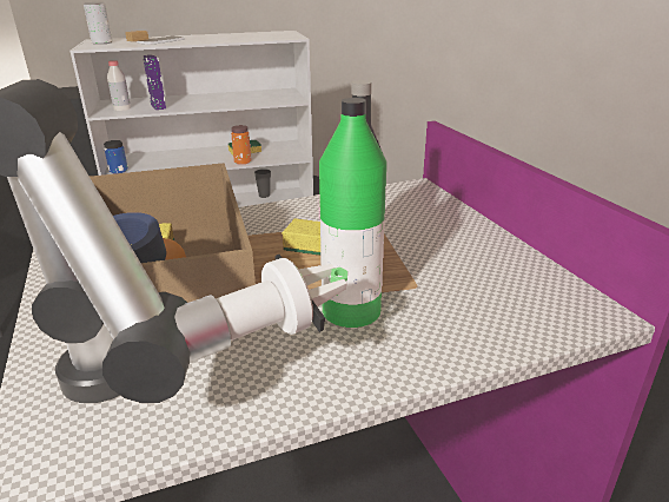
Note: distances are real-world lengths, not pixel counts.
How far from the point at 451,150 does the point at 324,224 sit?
0.560 meters

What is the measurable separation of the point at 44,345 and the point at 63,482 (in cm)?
25.6

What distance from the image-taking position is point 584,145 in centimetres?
265.0

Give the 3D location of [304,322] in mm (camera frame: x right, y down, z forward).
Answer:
(-32, 76, 571)

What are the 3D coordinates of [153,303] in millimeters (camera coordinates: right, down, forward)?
(-177, 51, 517)

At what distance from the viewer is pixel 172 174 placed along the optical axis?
1.020 metres

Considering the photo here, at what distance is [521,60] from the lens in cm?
264.2

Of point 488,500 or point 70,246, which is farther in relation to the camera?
point 488,500

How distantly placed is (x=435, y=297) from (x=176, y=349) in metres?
0.459

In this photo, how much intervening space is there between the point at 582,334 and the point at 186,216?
73.7 centimetres

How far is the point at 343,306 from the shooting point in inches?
29.65

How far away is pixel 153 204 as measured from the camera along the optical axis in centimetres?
103.6

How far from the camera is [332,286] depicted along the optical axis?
60.2 cm

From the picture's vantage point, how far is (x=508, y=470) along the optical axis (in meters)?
1.187

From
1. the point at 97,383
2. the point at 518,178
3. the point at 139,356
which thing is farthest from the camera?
the point at 518,178

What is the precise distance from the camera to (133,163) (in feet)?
6.377

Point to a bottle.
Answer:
(353,217)
